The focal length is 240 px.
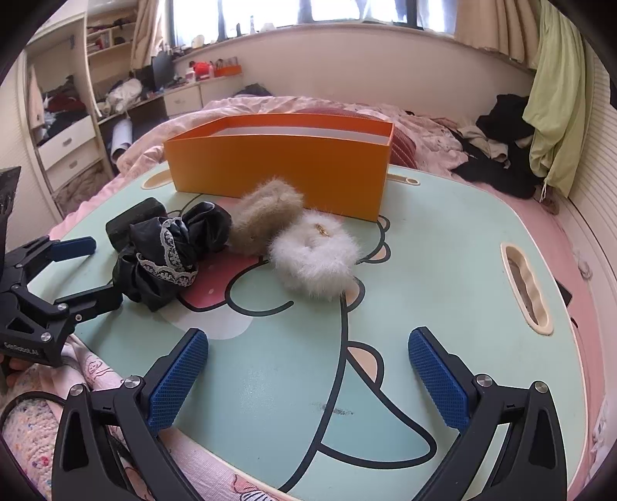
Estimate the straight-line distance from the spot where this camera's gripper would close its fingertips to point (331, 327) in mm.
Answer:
13

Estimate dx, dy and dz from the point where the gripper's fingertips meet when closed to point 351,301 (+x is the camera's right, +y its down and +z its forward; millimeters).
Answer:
(26, -14, 9)

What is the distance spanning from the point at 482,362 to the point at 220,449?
0.485ft

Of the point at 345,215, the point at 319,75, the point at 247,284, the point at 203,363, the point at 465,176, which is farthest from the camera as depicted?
the point at 319,75

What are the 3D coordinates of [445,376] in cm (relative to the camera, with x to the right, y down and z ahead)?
(5.2, 4.2, 7.0)

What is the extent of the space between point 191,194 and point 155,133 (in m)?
0.45

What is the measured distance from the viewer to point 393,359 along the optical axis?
11.1 cm

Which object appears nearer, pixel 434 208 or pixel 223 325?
pixel 223 325

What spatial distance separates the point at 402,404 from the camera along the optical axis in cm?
9.3

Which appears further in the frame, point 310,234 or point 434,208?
point 434,208

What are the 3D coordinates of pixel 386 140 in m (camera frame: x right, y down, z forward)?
(0.099, -0.150, 0.250)

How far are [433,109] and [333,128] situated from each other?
1096mm

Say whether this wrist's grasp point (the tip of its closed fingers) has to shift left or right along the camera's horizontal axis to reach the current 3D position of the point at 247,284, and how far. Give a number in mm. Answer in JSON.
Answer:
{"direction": "left", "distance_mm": 38}

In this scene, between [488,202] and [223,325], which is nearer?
[223,325]

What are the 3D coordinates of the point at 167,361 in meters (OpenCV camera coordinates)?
(-0.056, 0.039, 0.078)

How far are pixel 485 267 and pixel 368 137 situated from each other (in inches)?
7.88

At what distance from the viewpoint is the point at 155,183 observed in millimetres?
278

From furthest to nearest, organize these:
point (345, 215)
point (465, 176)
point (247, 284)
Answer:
point (465, 176) > point (345, 215) > point (247, 284)

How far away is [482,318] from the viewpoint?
127 mm

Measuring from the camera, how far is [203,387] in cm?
9.9

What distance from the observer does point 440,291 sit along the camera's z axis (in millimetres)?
144

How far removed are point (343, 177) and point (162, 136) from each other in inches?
22.16

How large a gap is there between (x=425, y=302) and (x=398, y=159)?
26.7cm

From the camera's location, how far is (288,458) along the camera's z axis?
7.6 centimetres

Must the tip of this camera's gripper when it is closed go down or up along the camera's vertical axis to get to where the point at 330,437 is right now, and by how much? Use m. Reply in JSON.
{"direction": "down", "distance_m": 0.039}

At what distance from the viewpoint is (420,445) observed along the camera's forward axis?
7.6 cm

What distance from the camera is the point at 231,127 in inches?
11.76
